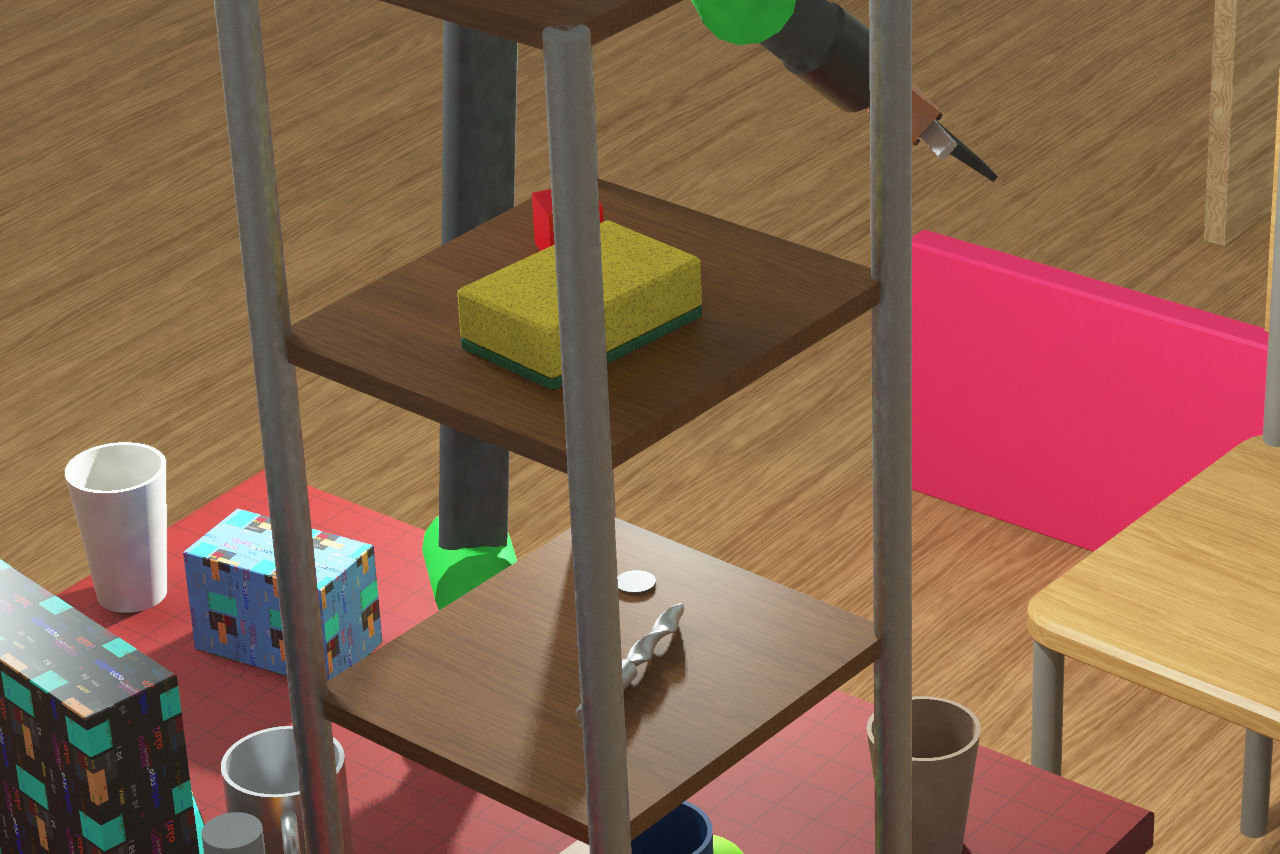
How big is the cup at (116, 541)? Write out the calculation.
Physical size ≈ 12.1 cm
Opposite edges: (115, 443), (117, 611)
Apparent size = √((117 − 115)² + (611 − 443)²) = 168 px
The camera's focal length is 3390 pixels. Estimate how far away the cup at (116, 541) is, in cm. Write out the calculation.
Depth = focal length × physical size ÷ apparent size = 3390 × 12.1 ÷ 168 = 244.2 cm
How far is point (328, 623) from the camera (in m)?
2.319
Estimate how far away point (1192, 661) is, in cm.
292.3
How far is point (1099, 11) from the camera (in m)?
5.366
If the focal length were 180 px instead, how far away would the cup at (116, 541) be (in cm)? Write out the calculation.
Depth = focal length × physical size ÷ apparent size = 180 × 12.1 ÷ 168 = 13.0 cm
